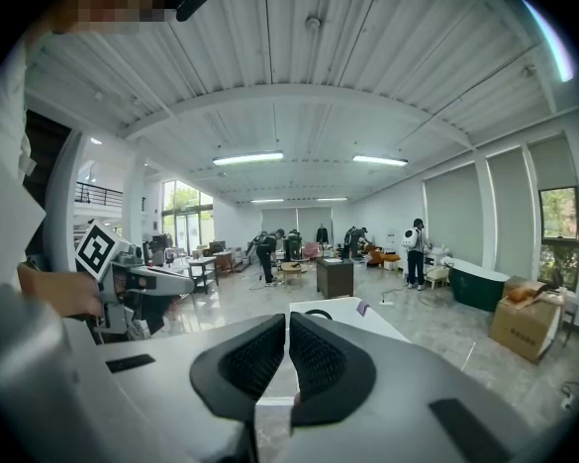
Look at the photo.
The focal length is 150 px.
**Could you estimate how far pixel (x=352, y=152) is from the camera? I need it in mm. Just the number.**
2898

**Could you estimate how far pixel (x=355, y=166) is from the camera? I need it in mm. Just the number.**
3556

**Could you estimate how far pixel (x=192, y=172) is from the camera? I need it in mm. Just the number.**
3248

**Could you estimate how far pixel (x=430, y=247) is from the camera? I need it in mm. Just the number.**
2678

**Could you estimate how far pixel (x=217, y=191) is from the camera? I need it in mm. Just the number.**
4710

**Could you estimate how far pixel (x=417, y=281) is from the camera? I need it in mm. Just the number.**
2820

